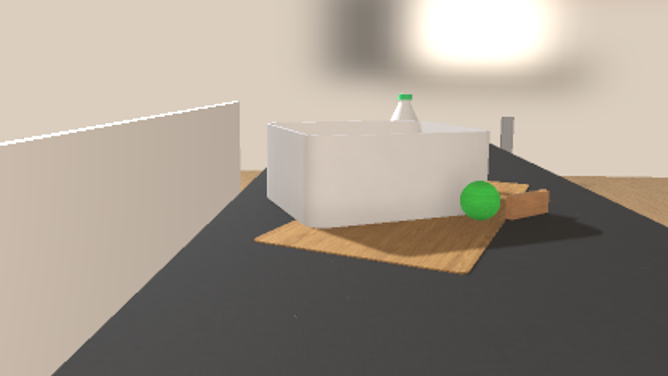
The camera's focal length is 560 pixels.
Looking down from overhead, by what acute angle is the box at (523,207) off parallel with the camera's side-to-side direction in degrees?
34
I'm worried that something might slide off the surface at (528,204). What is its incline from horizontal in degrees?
89
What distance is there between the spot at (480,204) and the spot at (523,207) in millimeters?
98
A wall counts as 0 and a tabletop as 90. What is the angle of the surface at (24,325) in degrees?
0
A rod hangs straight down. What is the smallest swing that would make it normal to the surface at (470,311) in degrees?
0
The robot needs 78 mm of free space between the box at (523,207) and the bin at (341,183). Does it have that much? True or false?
False
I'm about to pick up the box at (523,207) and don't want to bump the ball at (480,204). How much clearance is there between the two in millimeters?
15
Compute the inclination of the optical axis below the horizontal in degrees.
11
